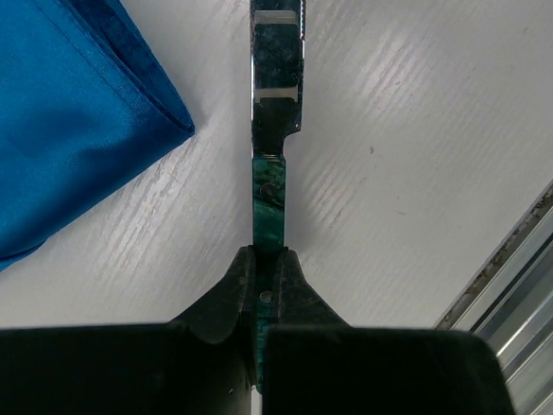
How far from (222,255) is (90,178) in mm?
62

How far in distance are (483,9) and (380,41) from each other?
0.039 m

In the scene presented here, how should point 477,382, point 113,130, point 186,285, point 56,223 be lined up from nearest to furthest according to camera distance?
1. point 477,382
2. point 113,130
3. point 56,223
4. point 186,285

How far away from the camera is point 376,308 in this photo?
0.176 m

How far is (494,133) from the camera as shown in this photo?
5.92 inches

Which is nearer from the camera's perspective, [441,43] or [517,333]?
[441,43]

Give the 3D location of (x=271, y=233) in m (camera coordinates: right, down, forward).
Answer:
(-0.002, 0.009, 0.134)

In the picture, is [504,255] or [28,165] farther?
[504,255]

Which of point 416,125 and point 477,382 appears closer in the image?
point 477,382

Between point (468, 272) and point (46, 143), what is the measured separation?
0.600 ft

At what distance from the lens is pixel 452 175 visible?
0.511 ft

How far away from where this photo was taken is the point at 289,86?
119 millimetres

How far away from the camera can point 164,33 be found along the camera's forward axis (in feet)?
0.441

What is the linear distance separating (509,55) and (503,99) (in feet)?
0.054

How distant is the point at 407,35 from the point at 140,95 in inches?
3.88

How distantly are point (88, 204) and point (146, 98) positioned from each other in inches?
2.05

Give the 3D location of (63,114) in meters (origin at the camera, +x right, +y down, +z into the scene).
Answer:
(-0.070, -0.031, 0.124)

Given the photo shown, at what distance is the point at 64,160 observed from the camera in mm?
131

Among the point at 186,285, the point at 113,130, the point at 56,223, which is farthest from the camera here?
the point at 186,285

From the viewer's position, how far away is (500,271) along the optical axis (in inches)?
6.76

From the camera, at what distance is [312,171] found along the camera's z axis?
153 millimetres

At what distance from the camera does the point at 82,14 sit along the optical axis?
113 mm

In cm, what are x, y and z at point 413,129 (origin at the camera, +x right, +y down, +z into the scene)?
(5.6, -3.1, 14.9)
